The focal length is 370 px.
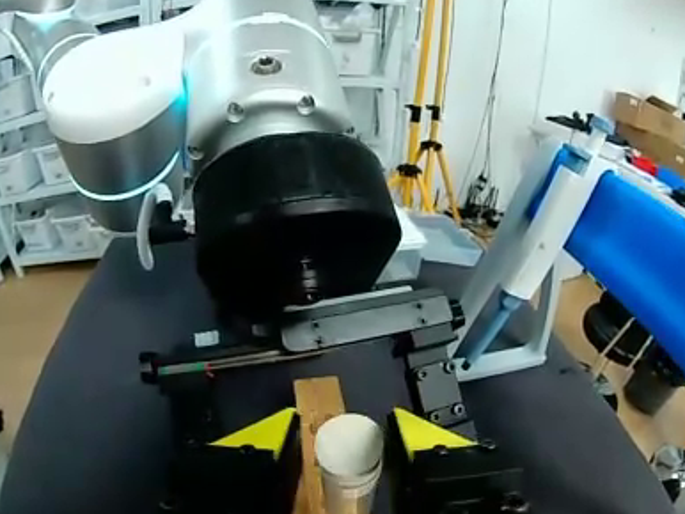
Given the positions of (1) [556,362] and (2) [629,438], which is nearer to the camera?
(2) [629,438]

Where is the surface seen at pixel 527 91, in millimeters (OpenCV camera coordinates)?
(1326, -1217, 2278)

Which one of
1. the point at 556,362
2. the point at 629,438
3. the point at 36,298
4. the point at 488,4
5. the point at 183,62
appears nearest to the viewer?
the point at 183,62

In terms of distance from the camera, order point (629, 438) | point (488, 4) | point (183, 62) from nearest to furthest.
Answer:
point (183, 62)
point (629, 438)
point (488, 4)

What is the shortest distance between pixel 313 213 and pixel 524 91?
2810mm

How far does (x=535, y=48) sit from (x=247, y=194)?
9.383 ft

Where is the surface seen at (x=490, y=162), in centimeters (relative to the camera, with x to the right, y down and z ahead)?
(107.6, -70.4, 252.7)

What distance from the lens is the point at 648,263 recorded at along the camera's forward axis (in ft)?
0.564

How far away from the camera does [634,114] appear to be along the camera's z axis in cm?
213.3

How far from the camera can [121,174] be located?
0.756 feet

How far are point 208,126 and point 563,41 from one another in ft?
9.877

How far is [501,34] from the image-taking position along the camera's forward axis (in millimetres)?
2037

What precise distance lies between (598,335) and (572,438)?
90.6 cm

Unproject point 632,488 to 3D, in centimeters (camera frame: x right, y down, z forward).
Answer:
(30.3, 23.5, 24.2)

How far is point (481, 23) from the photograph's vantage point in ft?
6.523

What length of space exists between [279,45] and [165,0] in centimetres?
169.6

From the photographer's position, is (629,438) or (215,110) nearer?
(215,110)

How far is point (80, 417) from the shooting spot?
0.308 m

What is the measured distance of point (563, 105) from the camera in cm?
237.2

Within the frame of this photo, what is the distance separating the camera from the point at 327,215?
3.85 inches

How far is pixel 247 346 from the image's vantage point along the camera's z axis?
157 mm

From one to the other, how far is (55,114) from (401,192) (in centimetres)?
175.6

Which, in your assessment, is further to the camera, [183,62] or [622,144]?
[622,144]
